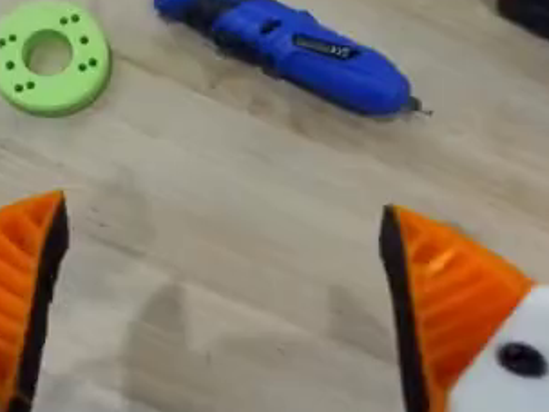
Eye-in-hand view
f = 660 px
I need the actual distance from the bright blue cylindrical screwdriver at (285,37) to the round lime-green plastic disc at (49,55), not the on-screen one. 180 millimeters
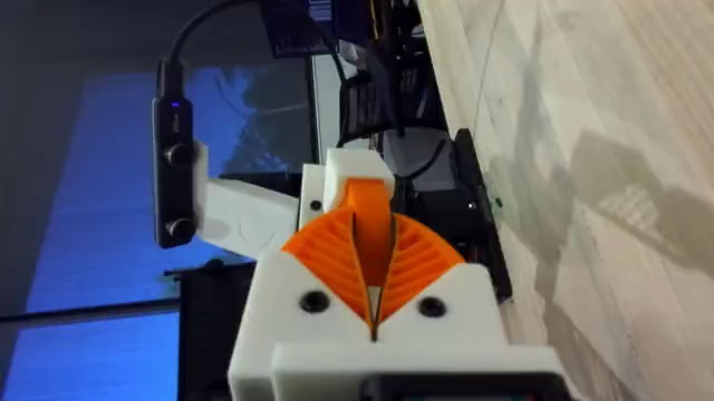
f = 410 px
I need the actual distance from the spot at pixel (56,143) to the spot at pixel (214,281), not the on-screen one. 1568 millimeters
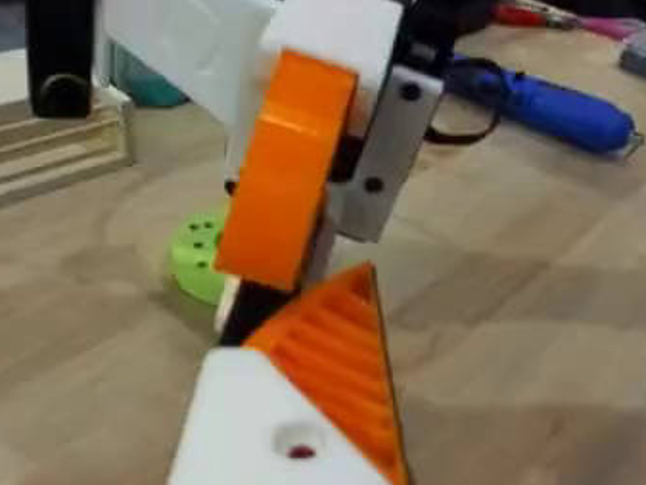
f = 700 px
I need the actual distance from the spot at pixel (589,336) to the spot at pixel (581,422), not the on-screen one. 76 millimeters
